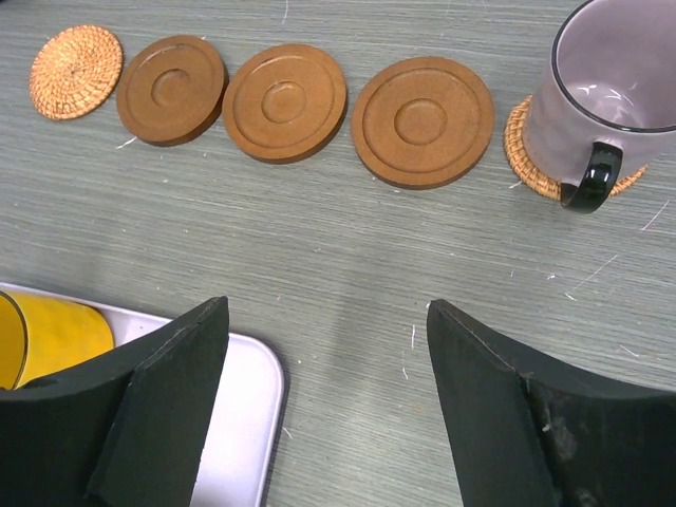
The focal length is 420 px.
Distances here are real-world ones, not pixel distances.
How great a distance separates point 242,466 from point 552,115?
0.307 metres

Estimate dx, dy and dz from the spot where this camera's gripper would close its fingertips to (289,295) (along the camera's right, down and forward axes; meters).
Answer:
(-0.031, 0.011, 0.171)

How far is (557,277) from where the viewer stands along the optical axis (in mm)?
285

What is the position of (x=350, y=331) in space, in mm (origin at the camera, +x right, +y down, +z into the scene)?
(13, 53, 305)

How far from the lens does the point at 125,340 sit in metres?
0.338

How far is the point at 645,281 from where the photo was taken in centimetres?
27.3

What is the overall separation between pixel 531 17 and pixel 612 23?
4.28 inches

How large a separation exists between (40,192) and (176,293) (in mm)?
184

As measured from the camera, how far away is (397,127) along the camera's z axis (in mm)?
325

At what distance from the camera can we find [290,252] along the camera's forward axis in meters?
0.328

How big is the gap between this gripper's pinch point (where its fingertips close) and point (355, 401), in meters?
0.168

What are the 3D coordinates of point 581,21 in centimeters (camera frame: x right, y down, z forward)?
(13.9, -13.2, 23.0)

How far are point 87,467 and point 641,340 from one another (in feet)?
1.026

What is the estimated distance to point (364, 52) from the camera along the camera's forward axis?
35.5 cm

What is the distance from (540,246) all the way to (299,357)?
0.191m

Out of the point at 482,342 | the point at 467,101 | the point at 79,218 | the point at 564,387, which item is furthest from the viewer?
the point at 79,218

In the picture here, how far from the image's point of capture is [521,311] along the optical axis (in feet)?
0.933

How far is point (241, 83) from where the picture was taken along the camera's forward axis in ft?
1.188

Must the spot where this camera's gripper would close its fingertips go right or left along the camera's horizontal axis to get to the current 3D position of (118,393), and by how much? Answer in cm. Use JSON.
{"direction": "left", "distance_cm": 3.7}

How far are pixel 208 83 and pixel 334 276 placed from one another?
0.690 ft

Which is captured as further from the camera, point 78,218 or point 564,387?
point 78,218

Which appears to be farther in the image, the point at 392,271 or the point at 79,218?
the point at 79,218

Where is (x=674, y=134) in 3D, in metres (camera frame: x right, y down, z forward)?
(0.170, -0.062, 0.205)

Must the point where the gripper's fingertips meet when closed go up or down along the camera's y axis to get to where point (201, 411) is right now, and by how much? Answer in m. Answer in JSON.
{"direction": "down", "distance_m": 0.027}

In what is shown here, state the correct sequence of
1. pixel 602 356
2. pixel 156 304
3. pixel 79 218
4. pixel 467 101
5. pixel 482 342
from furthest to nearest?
pixel 79 218 > pixel 156 304 > pixel 467 101 > pixel 602 356 > pixel 482 342

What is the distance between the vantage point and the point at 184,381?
4.22 inches

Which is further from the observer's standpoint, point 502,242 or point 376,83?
point 376,83
